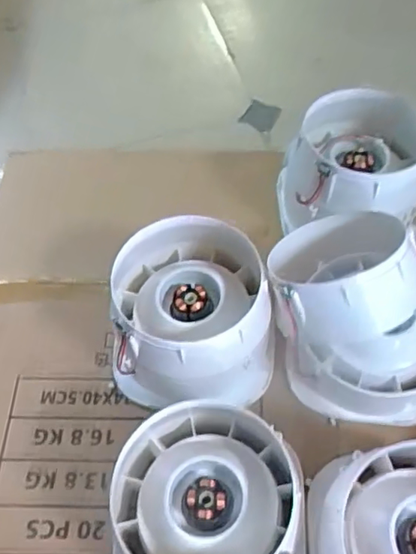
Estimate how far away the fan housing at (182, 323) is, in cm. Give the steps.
Opposite edges: (192, 215), (192, 400)
Physical span ≈ 15.0 cm
Span in pixels = 400 - 215 = 185 px
Focal length ≈ 570 px
Distance = focal length * physical span / span in pixels = 570 * 15.0 / 185 = 46.2 cm
